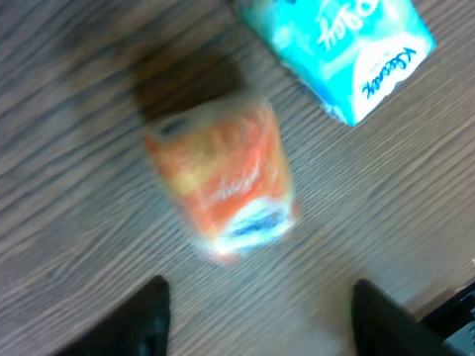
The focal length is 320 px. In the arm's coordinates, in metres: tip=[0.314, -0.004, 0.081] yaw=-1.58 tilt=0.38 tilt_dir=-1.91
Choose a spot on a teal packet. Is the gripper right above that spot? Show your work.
Teal packet: at (354, 44)
Spot straight below the gripper: (234, 217)
Gap right in the picture ≈ 0.056 m
Gap up in the picture ≈ 0.059 m
Picture right, in the arm's axes = (cos(yaw), sin(yaw)) = (cos(-1.58), sin(-1.58)) = (-0.009, -1.000)
Picture up, in the arm's axes = (-sin(yaw), cos(yaw)) = (1.000, -0.009)
Move = gap right × picture right + gap up × picture up = 0.056 × (-0.009, -1.000) + 0.059 × (1.000, -0.009) = (0.058, -0.057) m
Goal = tip + move = (0.314, -0.004) + (0.058, -0.057) = (0.372, -0.061) m
Distance to move = √(0.058² + (-0.057)²) = 0.081 m
Lined up (within 0.02 m)? 0.081 ≥ 0.02, so no
